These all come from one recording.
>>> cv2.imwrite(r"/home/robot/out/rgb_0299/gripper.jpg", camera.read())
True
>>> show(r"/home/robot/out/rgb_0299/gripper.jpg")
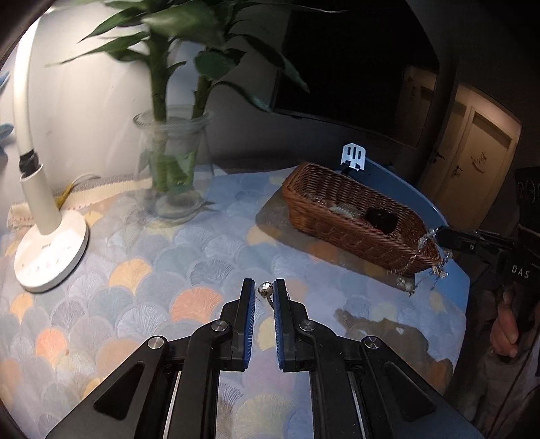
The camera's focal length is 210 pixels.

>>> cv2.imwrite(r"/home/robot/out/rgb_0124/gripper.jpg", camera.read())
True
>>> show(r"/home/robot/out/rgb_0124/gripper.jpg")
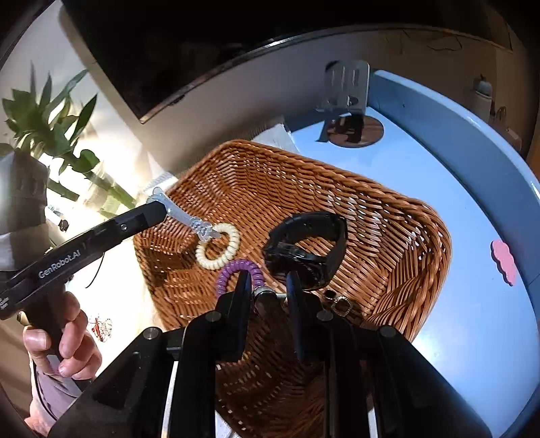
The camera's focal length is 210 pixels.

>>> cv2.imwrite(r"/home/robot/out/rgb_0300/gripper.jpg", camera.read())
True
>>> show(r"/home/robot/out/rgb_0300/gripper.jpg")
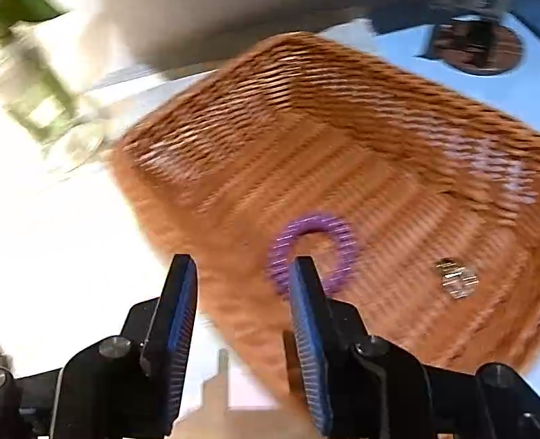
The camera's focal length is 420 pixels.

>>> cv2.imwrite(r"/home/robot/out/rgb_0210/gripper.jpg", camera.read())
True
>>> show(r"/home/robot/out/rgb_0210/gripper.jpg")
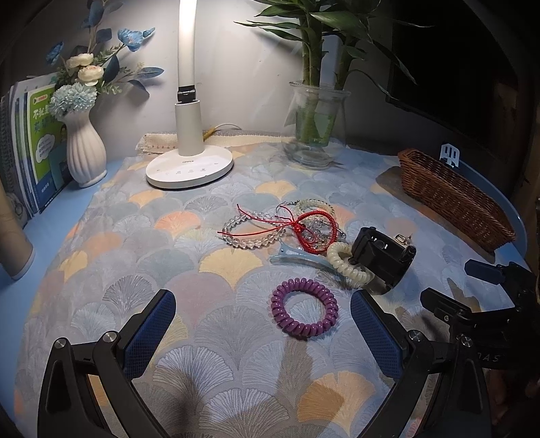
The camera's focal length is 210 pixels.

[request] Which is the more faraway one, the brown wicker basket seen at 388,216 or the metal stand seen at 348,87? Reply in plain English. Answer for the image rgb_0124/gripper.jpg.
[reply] The metal stand.
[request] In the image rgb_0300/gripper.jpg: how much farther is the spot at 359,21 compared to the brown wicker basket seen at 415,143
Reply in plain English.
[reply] Something like 0.116 meters.
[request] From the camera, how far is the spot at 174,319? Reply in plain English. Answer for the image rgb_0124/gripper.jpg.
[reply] 0.144 meters from the camera.
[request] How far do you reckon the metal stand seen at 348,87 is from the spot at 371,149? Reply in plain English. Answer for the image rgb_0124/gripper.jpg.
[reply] 0.092 meters or so.
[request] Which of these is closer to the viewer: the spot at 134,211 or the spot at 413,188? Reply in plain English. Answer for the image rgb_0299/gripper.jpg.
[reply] That would be the spot at 134,211.
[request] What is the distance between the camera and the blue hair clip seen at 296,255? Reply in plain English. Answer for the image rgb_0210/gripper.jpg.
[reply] Roughly 0.195 meters.
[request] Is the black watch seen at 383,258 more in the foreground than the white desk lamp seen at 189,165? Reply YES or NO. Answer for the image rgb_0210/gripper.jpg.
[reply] YES.
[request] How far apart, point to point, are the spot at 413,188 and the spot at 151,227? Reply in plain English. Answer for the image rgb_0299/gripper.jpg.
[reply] About 0.609 meters, straight-line.
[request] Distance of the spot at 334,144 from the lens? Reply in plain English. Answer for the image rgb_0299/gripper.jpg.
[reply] Estimated at 0.595 meters.
